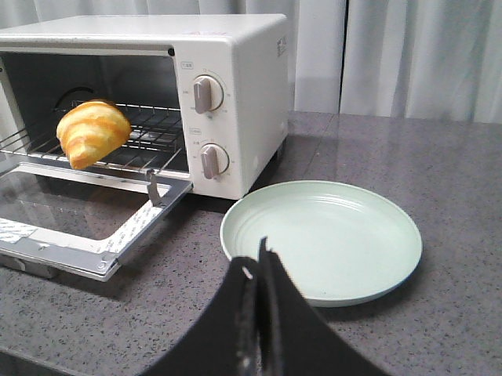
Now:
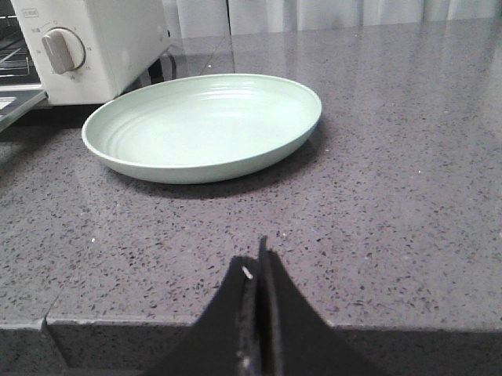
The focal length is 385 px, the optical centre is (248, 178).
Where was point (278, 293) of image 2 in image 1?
on the gripper
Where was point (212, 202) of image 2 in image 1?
hidden
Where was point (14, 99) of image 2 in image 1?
[170, 187]
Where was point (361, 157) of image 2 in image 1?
[453, 304]
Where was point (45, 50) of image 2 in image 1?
[201, 161]
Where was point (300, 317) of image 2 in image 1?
on the gripper
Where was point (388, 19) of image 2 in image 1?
[501, 120]
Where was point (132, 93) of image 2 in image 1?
[256, 192]
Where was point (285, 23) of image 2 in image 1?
[394, 108]
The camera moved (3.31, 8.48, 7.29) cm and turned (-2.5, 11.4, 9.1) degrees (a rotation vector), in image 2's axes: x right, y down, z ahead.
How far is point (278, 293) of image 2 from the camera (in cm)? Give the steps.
In image 1: it moves with the camera, so can't triangulate
Depth ≈ 8.9 cm
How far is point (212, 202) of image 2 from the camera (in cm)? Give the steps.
In image 1: hidden, so can't triangulate
Depth ≈ 25.8 cm
